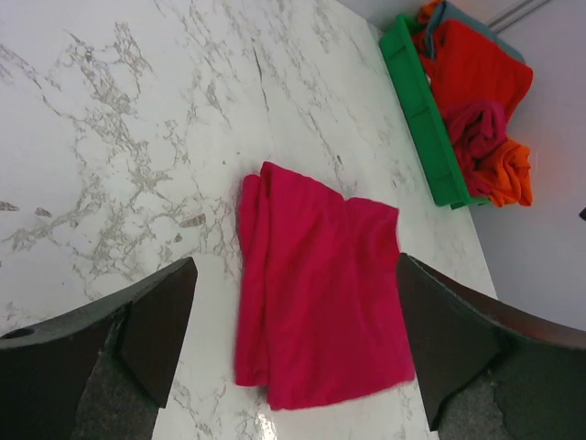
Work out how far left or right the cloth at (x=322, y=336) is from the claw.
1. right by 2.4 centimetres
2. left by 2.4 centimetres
1.
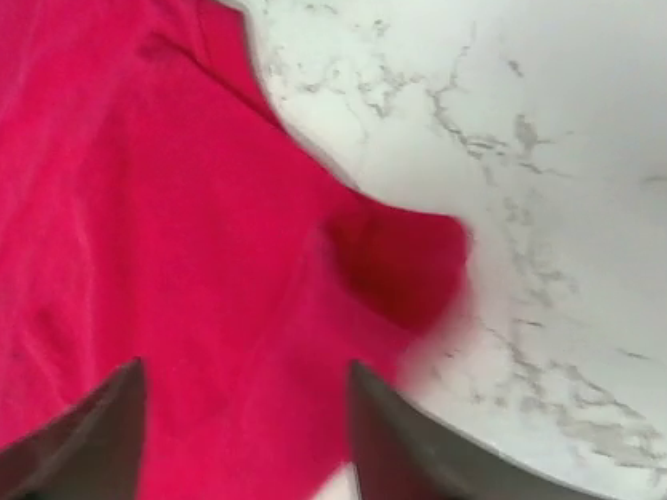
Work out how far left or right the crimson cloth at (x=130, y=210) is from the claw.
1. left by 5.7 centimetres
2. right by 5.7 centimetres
1.
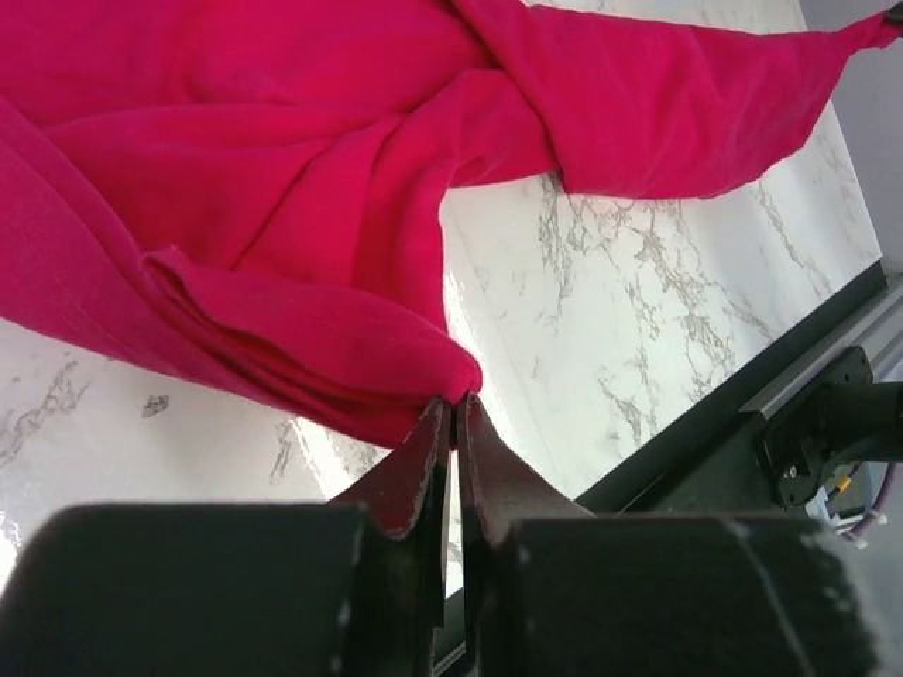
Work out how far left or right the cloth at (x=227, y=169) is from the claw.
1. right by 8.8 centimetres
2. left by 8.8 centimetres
2.
